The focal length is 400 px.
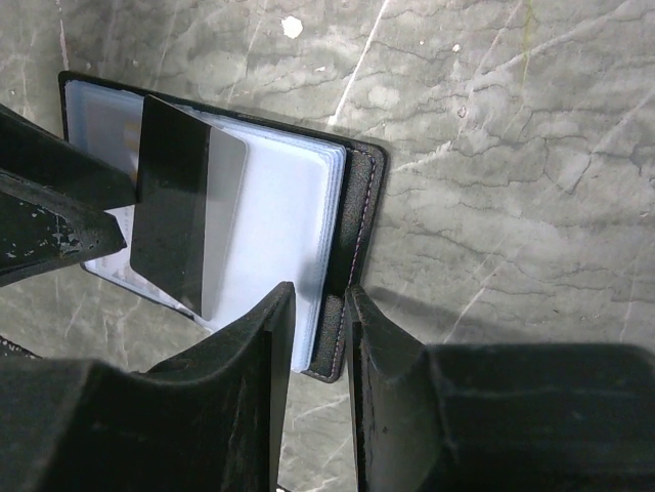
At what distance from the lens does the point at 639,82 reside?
103 mm

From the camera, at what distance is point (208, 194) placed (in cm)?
15.8

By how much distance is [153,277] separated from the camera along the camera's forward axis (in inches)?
7.48

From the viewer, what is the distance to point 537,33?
108mm

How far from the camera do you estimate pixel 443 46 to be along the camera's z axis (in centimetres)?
11.9

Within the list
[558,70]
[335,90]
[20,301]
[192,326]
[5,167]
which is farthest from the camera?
[20,301]

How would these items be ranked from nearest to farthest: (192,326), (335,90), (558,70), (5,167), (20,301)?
(558,70) < (335,90) < (5,167) < (192,326) < (20,301)

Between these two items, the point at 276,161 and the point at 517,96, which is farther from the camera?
the point at 276,161

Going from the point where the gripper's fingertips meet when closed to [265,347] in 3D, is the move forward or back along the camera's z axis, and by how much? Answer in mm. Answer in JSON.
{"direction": "back", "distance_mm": 52}

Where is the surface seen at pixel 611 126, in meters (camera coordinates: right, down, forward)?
(0.075, -0.032, 0.109)

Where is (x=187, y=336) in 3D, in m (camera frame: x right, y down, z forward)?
(-0.077, 0.049, 0.211)

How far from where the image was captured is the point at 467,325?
0.14 meters

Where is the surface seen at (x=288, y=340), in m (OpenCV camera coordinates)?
(-0.016, 0.034, 0.140)

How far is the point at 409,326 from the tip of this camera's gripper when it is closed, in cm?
3.5

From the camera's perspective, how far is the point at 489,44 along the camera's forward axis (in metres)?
0.11

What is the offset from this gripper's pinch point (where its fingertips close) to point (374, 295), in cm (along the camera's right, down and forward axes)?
(1.8, 0.3, 0.6)

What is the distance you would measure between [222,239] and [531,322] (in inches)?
4.67

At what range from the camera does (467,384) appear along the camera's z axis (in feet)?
0.11

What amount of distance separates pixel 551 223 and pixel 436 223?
3.5 centimetres

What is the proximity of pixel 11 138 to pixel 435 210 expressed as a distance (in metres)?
0.16

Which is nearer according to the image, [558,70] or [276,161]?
[558,70]

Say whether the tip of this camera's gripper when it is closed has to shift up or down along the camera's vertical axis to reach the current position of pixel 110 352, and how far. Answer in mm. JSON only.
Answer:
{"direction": "down", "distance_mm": 50}

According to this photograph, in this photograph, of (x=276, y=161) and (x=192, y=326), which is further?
(x=192, y=326)

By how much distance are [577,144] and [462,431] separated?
4.33 inches

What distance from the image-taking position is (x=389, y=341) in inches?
3.50

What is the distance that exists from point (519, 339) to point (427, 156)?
0.07m

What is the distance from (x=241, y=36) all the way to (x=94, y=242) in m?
0.09
